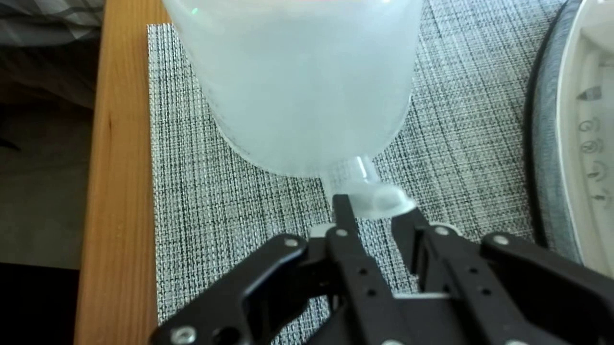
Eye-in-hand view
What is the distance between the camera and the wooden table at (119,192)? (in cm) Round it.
21 cm

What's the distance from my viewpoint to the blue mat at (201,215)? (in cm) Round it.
21 cm

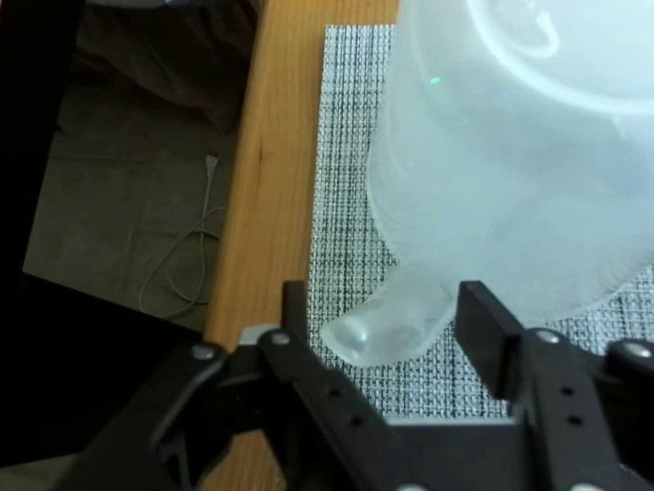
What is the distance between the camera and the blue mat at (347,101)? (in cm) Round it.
25 cm

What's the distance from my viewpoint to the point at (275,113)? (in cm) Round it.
25 cm

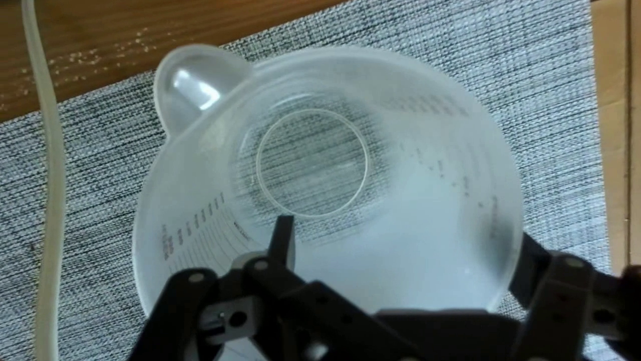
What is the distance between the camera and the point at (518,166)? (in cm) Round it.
24 cm

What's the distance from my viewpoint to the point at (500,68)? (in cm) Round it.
22 cm

